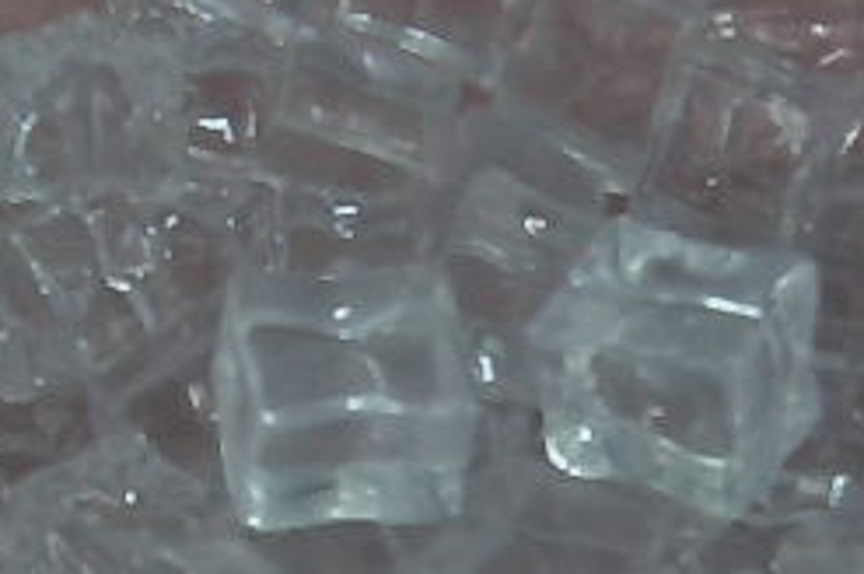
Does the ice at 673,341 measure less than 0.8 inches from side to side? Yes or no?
No
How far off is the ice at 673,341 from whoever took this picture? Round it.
17 centimeters
